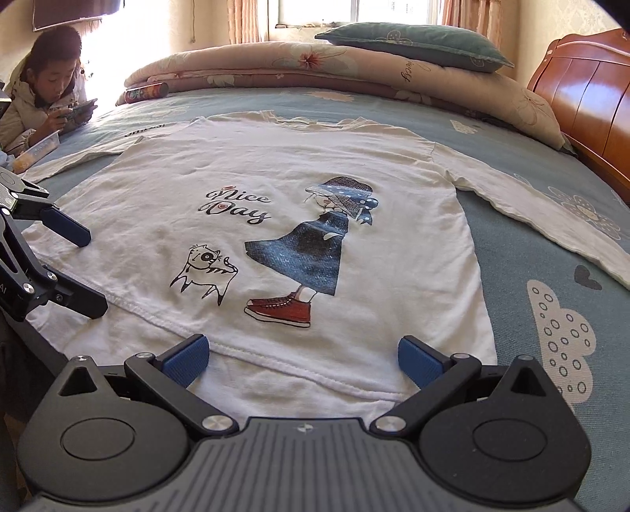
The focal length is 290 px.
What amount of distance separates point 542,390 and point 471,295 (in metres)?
0.120

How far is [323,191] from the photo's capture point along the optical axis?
26.9 cm

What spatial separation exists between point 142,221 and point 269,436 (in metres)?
0.250

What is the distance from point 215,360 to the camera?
14.4 cm

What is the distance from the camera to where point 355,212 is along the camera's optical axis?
24.5 cm

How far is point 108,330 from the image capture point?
0.153 m

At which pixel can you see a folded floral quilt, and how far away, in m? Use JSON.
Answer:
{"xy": [353, 66], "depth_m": 0.784}

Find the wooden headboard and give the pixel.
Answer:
(590,91)

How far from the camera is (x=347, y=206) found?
0.251 metres

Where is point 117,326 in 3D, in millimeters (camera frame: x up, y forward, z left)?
(-35, 156, 119)

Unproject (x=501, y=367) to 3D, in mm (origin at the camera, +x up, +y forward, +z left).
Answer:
(-33, 79, -67)

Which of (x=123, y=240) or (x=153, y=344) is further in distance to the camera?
(x=123, y=240)

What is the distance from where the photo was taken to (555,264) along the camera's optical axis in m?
0.201

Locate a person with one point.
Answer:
(47,95)

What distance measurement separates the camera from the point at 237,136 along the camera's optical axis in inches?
16.61

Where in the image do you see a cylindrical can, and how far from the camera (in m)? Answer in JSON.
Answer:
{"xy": [147, 93], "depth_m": 0.910}

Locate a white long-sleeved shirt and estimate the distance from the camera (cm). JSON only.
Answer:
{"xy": [394, 164], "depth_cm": 33.0}

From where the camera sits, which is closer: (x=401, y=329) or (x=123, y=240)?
(x=401, y=329)

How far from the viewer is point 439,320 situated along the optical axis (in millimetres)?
158

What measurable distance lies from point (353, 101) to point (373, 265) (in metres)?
0.696

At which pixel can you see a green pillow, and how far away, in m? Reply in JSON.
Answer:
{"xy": [412, 44], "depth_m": 0.740}

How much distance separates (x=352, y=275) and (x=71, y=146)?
2.490 feet

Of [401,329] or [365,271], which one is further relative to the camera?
[365,271]
